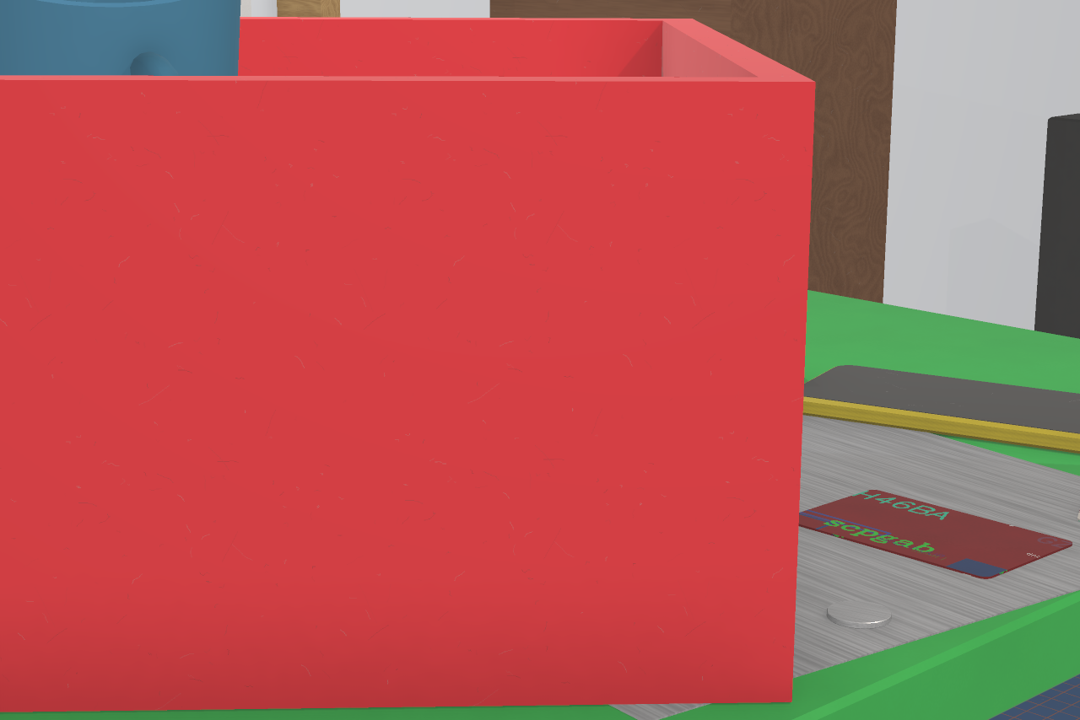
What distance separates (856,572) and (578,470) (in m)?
0.160

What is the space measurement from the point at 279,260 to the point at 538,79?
0.081 metres

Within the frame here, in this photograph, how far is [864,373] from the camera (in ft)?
2.931

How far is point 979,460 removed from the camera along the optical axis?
2.579 feet

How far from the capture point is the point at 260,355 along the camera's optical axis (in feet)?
1.709

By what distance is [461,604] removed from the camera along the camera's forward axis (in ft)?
1.769

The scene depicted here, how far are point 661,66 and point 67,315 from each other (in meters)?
0.309

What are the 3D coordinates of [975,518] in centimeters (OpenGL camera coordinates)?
(15.5, -5.6, -71.0)

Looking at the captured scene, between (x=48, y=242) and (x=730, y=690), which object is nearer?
(x=48, y=242)

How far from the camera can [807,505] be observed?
0.727 metres

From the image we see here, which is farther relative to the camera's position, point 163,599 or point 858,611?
point 858,611

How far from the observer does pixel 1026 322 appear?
4424 mm

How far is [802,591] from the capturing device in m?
0.638

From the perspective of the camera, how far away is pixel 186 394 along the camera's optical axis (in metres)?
0.522

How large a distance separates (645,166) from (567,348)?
0.052 meters

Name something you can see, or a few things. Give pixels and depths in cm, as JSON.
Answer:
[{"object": "card", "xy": [931, 534], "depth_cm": 69.3}]

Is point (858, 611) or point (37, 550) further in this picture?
point (858, 611)

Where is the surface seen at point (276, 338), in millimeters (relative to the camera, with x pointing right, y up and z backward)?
(-69, 6, -520)
